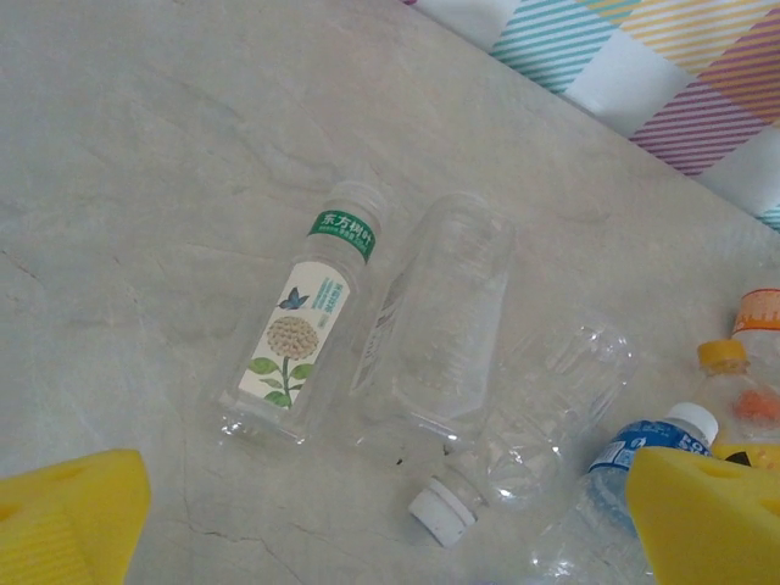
Sweeping the flower-label bottle at 305,329 farther from the crushed bottle at 547,408: fingers go on which side of the flower-label bottle at 305,329, right or left, in the camera view? right
In the image, which direction should the unlabelled bottle at 441,317 be nudged to increase its distance from the flower-label bottle at 305,329, right or left? right
If one arm comes in from the left edge of the photo and another from the right, which arm is farther from the crushed bottle at 547,408, left or right? left
